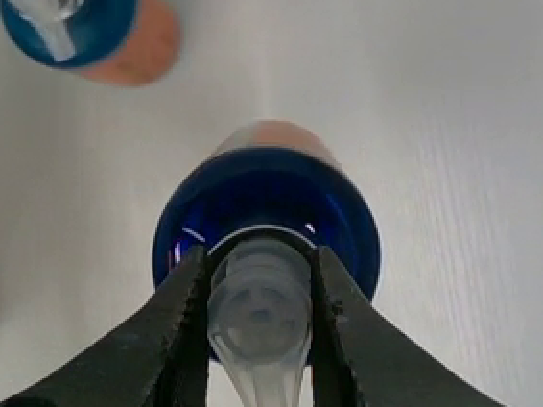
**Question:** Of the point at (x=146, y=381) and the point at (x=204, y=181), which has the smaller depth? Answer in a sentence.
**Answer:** Depth-wise, of the point at (x=146, y=381) and the point at (x=204, y=181), the nearer is the point at (x=146, y=381).

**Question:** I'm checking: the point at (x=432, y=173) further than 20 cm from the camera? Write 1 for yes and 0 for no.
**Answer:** 1

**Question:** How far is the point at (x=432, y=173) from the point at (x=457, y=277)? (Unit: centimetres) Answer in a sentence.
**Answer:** In the real scene, the point at (x=432, y=173) and the point at (x=457, y=277) are separated by 6.2 cm, point to point.

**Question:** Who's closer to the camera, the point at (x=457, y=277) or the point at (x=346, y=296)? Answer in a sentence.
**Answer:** In the comparison between the point at (x=457, y=277) and the point at (x=346, y=296), the closer to the camera is the point at (x=346, y=296).

